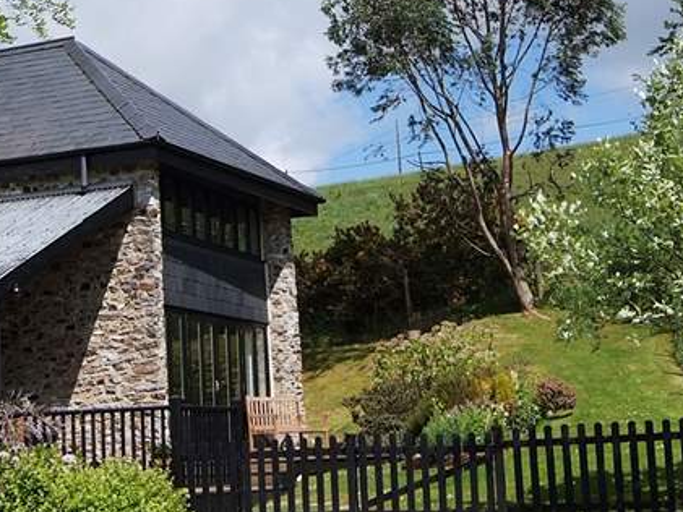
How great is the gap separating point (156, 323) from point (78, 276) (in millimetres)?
1483

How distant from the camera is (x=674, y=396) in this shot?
85.2 ft

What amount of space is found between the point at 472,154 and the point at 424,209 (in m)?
1.86

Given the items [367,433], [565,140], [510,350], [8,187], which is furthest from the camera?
[565,140]

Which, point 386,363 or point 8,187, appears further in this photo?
point 386,363

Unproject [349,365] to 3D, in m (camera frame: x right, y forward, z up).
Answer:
(0.16, 32.65, -2.56)

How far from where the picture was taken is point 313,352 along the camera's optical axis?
34.5m

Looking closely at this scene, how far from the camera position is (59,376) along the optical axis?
65.4ft

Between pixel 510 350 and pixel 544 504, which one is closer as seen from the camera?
pixel 544 504

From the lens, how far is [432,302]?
34.8 m

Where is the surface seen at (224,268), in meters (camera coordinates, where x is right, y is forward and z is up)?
(-1.92, 22.53, -0.20)

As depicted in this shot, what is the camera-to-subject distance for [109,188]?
19982 mm

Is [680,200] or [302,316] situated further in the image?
[302,316]

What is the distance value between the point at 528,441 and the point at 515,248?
18.3 meters

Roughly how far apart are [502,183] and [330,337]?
19.1 ft

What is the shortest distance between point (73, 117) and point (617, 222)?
985 cm

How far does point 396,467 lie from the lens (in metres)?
15.7

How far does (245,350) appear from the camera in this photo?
2328 centimetres

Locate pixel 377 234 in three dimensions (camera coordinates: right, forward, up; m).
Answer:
(0.88, 35.38, 0.56)

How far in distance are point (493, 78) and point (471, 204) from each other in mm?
3197

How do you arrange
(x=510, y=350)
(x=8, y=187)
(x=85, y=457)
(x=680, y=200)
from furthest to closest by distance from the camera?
(x=510, y=350)
(x=8, y=187)
(x=85, y=457)
(x=680, y=200)

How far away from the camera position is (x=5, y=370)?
66.3 ft

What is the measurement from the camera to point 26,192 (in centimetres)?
2056
